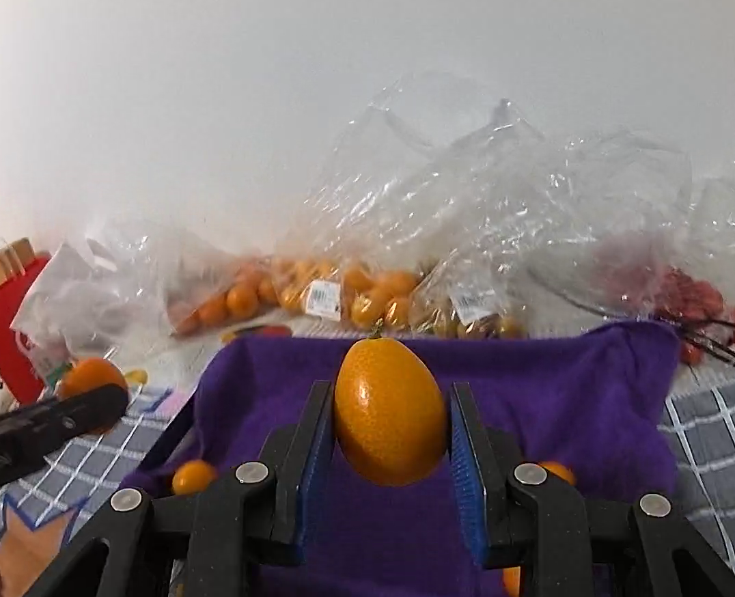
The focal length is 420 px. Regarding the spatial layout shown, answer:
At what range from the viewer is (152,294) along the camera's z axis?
40.1cm

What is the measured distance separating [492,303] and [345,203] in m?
0.179

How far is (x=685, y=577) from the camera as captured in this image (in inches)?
1.78

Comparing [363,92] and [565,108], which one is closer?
[565,108]

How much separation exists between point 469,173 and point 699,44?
30.6 centimetres

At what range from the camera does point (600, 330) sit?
11.48 inches

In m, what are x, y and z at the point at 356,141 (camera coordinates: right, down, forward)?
(-0.011, -0.145, 0.369)

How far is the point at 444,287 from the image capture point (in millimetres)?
381

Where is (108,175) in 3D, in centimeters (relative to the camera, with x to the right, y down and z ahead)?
(-43.2, -20.0, 58.3)

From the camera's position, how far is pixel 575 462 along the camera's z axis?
230 millimetres

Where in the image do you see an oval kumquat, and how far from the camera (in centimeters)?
(389, 411), 10.2 centimeters

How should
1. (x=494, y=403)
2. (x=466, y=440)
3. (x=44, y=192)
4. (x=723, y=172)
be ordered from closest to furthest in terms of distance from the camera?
(x=466, y=440) → (x=494, y=403) → (x=723, y=172) → (x=44, y=192)

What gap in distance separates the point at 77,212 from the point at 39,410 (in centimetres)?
69.2

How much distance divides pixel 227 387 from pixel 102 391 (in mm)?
176

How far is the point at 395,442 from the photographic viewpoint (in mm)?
100

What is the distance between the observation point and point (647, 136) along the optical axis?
348 millimetres

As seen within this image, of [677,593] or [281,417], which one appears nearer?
[677,593]

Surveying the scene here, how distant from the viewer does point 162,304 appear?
0.438 meters
